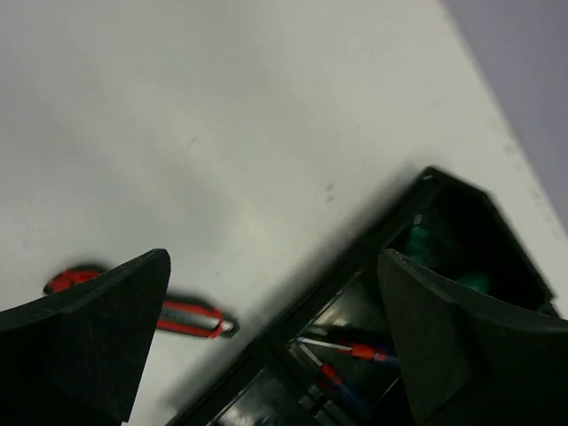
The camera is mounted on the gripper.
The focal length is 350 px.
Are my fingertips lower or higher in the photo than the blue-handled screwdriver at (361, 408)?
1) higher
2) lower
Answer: 1) higher
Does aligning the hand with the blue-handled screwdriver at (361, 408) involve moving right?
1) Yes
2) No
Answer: 1) Yes
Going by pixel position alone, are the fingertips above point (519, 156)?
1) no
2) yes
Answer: 1) no
